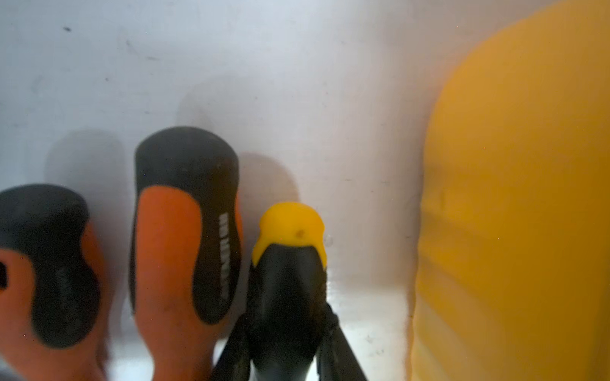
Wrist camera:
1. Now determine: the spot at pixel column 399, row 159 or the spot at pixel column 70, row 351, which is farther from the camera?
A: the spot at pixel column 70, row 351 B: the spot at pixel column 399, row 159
B
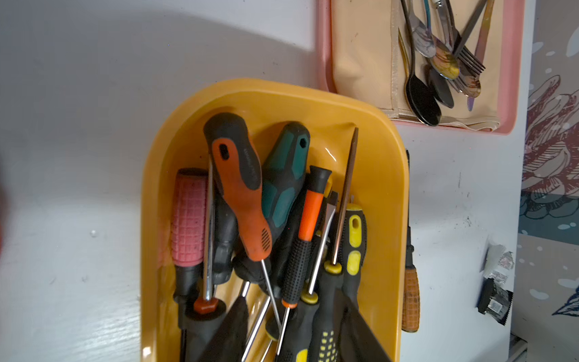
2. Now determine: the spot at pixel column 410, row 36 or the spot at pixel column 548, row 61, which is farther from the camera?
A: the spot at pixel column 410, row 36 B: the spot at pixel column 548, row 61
B
